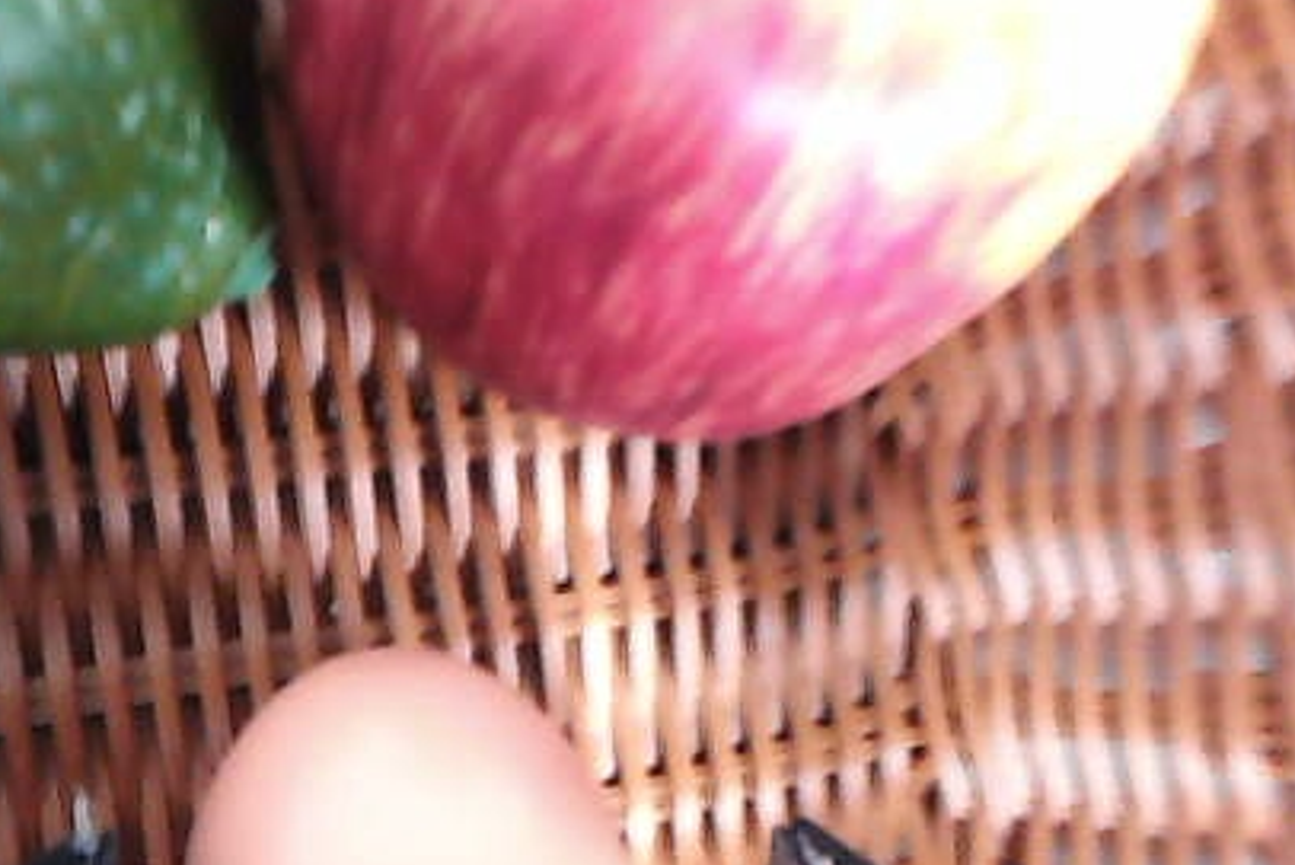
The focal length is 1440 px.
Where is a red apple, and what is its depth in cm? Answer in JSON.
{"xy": [716, 68], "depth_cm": 9.2}
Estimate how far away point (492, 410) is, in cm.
16.1
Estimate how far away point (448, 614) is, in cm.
16.0
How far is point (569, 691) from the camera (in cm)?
16.5
